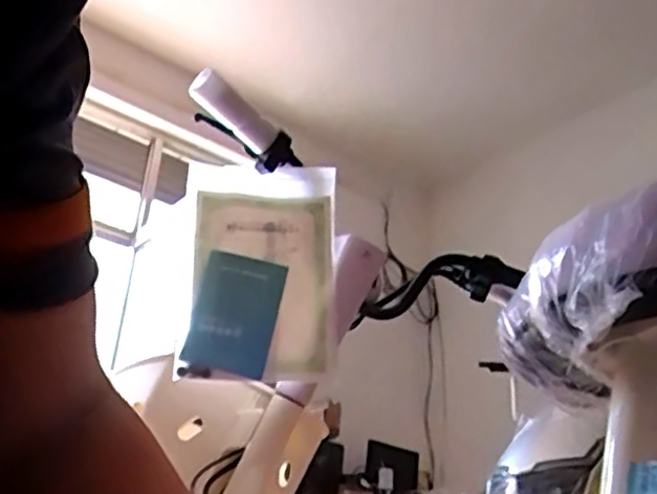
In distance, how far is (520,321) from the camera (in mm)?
601

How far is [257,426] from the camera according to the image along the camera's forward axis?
1.014m

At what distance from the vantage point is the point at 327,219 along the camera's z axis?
1069 millimetres

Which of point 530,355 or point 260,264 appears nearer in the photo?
point 530,355

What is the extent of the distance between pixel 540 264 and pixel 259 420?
573mm

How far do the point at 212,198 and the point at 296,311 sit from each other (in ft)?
0.718

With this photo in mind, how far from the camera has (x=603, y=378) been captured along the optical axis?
611 millimetres

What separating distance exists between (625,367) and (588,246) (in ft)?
0.522

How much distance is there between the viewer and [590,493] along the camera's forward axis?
1.631 metres

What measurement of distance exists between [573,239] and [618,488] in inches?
7.75

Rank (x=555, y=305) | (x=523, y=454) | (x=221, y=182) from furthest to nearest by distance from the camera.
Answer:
(x=523, y=454) → (x=221, y=182) → (x=555, y=305)

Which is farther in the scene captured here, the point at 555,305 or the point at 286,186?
the point at 286,186

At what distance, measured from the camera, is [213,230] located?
1036 mm

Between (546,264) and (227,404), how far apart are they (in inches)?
24.46

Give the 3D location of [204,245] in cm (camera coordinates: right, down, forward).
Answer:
(-18.5, -0.2, 103.2)

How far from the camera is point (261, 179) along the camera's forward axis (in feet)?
3.544

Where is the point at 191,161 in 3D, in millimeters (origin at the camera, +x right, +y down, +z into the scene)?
(-214, -133, 1073)

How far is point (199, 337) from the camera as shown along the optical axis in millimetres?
978

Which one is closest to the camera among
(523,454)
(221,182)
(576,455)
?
(221,182)

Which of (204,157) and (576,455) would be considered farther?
(576,455)

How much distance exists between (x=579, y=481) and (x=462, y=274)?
85.8cm

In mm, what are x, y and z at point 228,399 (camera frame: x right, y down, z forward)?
(-151, 230, 1042)

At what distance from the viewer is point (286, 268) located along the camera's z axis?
103.0cm
